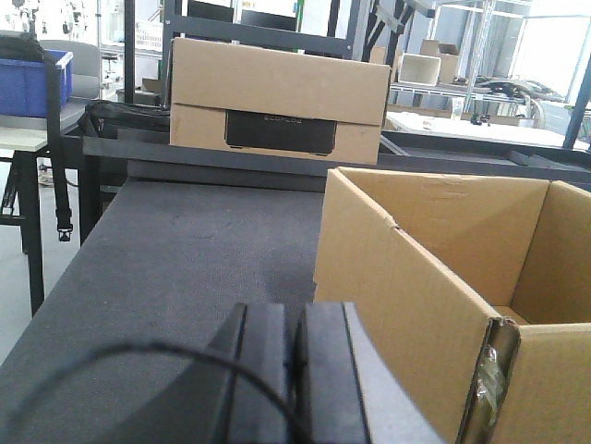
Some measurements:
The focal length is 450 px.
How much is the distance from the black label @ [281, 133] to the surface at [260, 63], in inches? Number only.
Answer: 6.8
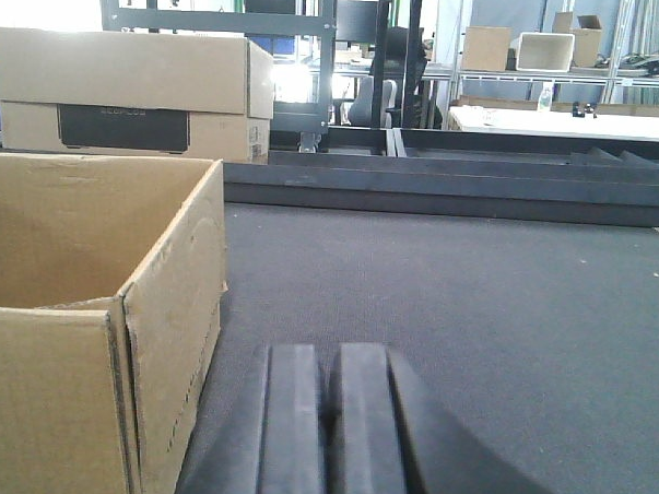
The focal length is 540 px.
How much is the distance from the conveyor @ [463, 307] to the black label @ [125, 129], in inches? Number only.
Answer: 27.5
